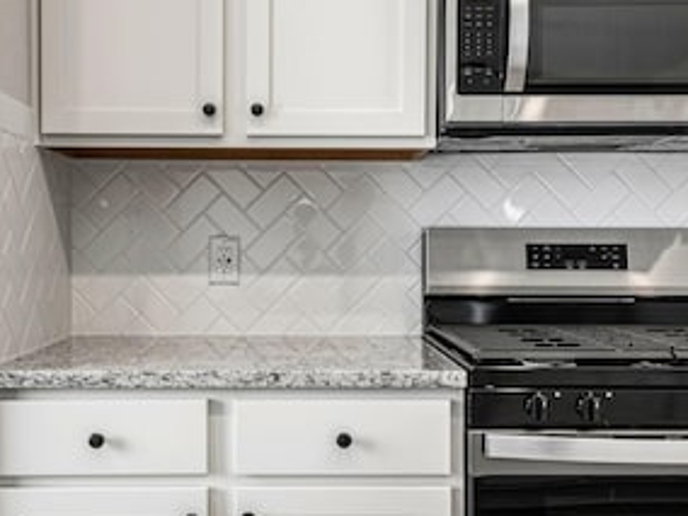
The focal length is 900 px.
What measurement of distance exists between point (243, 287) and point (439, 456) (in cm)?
79

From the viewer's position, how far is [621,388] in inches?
65.8

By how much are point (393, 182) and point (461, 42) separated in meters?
0.50

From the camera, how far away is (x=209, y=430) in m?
1.64

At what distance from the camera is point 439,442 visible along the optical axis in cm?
166

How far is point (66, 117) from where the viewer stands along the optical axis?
74.3 inches

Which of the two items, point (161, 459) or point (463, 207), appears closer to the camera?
point (161, 459)

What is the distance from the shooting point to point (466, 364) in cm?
172

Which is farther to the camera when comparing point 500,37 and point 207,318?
point 207,318

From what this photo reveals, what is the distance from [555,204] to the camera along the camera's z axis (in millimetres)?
2306

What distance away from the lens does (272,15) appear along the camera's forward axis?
6.29 ft

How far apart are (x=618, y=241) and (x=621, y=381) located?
69cm

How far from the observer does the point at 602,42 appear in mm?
1908

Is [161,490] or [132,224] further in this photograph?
[132,224]

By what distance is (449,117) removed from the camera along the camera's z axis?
189 centimetres

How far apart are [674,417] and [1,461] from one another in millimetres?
1222

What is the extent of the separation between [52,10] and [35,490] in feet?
3.24

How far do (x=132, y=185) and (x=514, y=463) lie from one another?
45.7 inches

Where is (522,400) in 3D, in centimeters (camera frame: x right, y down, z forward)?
(32, 26, 166)

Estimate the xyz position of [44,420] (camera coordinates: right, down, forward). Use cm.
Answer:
(-54, 29, 160)

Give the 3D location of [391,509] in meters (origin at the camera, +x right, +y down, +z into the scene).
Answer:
(0.08, 0.46, 1.65)
